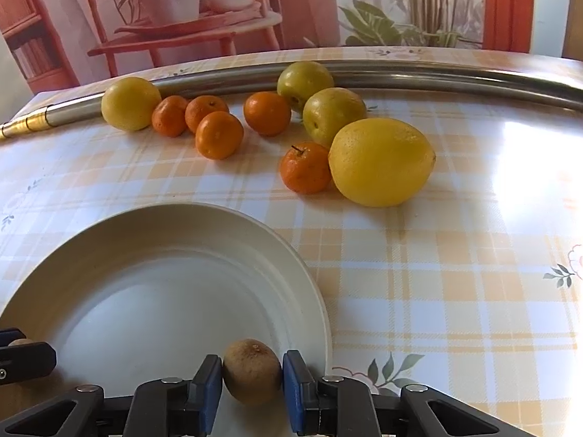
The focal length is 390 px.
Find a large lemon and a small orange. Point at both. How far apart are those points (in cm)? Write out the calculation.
Large lemon: pixel (383, 160), depth ≈ 19.7 cm
Small orange: pixel (219, 134), depth ≈ 27.3 cm
Difference across the image ≈ 10.4 cm
Depth difference = 27.3 − 19.7 = 7.6 cm
Total distance = √(difference across the image² + depth difference²) = √(10.4² + 7.6²) = 12.9 cm
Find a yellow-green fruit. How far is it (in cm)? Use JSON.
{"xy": [131, 99], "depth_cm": 32.0}
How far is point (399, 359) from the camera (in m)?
0.17
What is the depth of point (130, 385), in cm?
18.6
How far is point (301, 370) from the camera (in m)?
0.12
